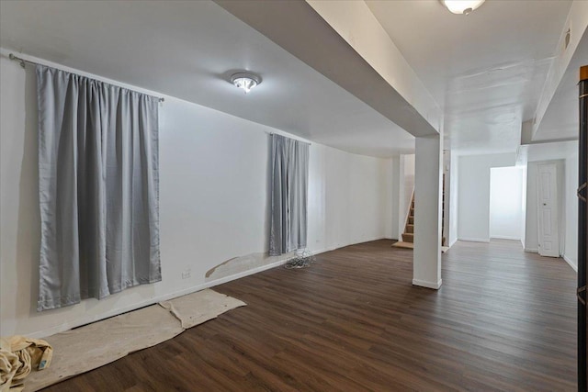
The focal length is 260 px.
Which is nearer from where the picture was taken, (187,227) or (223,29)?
(223,29)

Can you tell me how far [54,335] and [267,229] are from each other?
2.96 m

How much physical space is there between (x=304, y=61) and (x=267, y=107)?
2.03 meters

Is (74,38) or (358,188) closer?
(74,38)

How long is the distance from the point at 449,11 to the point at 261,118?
292 cm

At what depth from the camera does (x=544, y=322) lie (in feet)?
8.99

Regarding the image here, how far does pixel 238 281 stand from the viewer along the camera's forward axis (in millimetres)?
4059

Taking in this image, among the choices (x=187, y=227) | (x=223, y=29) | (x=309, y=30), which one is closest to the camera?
(x=309, y=30)

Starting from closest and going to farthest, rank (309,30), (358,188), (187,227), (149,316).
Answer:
(309,30) < (149,316) < (187,227) < (358,188)

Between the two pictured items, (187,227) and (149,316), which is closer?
(149,316)

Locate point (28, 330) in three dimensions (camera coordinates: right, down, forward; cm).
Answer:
(-235, 120, 233)

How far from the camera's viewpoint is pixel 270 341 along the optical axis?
94.9 inches

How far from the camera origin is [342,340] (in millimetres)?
2414

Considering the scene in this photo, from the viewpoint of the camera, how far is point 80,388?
183 centimetres

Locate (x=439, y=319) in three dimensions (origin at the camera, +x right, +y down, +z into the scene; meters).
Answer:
(1.55, 1.32, 2.80)

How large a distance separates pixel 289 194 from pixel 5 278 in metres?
3.75

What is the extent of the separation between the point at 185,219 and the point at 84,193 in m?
1.13

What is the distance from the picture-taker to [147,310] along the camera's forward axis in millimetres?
2967

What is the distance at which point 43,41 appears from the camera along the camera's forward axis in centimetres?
209

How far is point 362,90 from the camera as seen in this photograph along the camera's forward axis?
2084 mm

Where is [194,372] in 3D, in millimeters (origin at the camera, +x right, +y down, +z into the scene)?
(-753, 1333, 1993)

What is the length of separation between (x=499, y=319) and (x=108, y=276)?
13.7 ft

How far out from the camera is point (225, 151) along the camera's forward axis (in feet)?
13.1
